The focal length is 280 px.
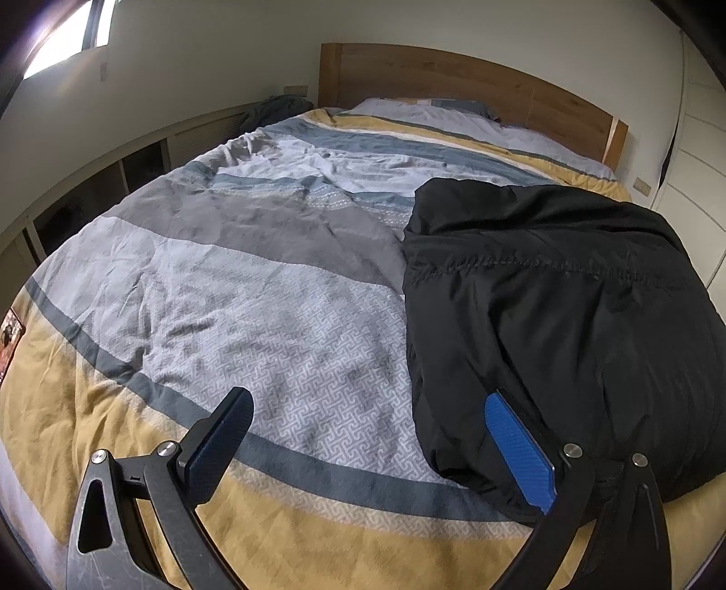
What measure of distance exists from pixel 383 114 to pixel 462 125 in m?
0.372

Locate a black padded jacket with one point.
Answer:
(558, 309)

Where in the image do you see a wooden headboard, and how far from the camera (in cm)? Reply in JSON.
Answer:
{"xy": [454, 82], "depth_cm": 108.6}

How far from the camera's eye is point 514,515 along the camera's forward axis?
0.413 feet

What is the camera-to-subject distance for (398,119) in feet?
3.479

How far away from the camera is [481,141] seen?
1.010 meters

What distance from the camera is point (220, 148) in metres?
0.551

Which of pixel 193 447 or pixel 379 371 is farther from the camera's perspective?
pixel 379 371

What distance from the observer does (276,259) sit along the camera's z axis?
299mm

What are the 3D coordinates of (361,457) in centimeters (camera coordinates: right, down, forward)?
(-0.5, 9.5, 16.3)

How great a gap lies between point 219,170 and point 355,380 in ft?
1.911

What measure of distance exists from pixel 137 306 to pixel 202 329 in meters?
0.102

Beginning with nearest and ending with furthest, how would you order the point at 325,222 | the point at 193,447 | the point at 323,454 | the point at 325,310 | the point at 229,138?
1. the point at 193,447
2. the point at 323,454
3. the point at 325,310
4. the point at 325,222
5. the point at 229,138

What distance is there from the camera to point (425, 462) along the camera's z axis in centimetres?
16.3

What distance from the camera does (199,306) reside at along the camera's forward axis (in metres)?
0.238

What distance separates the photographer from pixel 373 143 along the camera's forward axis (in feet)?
2.581

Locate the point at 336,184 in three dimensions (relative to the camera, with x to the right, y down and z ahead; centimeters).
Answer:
(-6.2, -24.1, 49.6)

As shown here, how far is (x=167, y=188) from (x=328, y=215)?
34.7 centimetres

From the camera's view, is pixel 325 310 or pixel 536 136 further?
pixel 536 136
